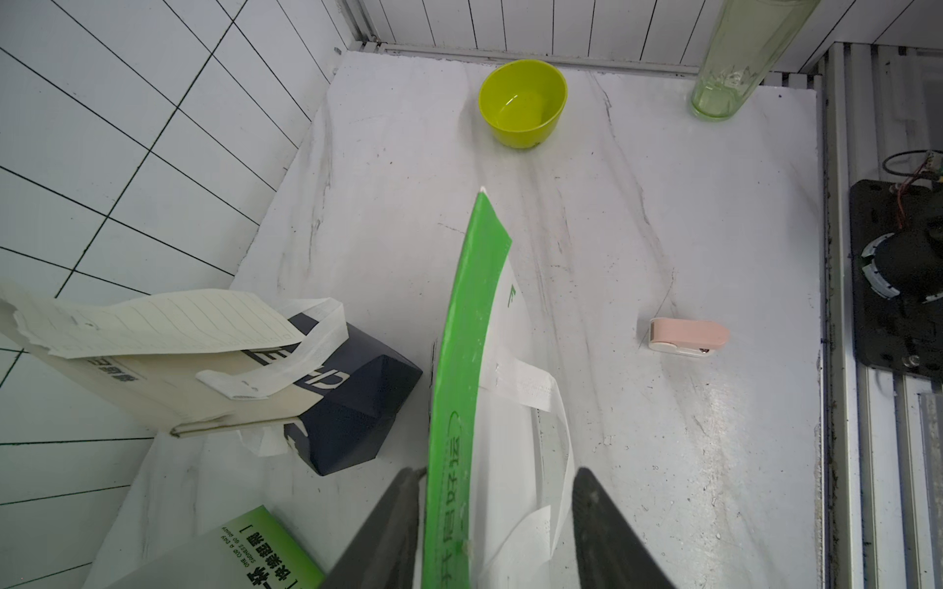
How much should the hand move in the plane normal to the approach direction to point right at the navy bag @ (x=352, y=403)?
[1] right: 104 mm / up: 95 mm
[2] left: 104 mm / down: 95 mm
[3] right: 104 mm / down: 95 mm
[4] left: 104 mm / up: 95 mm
[2] left: 104 mm / down: 95 mm
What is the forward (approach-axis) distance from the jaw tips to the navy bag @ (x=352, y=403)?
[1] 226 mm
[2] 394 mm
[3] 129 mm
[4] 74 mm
[3] 129 mm
